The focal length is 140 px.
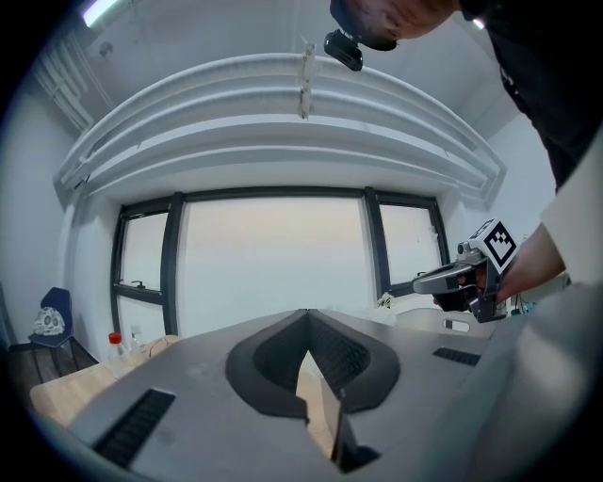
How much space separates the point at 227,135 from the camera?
75.9 centimetres

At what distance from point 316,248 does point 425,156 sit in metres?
1.28

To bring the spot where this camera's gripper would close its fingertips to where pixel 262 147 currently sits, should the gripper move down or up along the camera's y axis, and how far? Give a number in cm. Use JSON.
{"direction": "up", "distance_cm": 67.9}

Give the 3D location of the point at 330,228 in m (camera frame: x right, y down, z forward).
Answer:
(0.211, -0.092, 1.089)

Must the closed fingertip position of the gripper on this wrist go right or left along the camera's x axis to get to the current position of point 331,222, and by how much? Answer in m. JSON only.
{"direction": "right", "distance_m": 0.213}

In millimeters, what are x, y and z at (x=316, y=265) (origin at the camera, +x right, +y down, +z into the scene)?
(95, 181, 1015)

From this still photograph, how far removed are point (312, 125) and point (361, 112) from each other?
12.37 inches

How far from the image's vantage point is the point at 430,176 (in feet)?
3.06

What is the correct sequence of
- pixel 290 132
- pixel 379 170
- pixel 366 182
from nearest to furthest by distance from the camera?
pixel 290 132 < pixel 379 170 < pixel 366 182

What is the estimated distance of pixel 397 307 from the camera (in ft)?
3.17

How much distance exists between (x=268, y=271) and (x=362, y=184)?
1.00 metres

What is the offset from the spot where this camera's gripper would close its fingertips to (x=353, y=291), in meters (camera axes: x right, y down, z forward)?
(0.373, 0.333, 0.891)

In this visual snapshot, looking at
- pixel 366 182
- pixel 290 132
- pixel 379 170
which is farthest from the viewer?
pixel 366 182

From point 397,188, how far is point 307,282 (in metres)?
1.13

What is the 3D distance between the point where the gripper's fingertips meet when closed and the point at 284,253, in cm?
91.1

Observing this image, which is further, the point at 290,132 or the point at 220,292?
the point at 220,292

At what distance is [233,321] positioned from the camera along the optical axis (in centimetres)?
86.6

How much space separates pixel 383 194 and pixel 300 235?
0.84 metres

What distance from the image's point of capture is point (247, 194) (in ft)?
3.41

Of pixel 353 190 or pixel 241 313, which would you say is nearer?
pixel 241 313

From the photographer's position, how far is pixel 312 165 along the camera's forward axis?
2.811 ft

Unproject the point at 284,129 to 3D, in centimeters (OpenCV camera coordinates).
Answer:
(-12.3, -72.0, 78.4)

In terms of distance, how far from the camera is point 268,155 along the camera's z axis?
806 millimetres

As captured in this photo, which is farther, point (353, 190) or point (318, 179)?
point (353, 190)

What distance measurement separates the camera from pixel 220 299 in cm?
88.9

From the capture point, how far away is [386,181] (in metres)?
1.01

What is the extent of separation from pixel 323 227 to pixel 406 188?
876mm
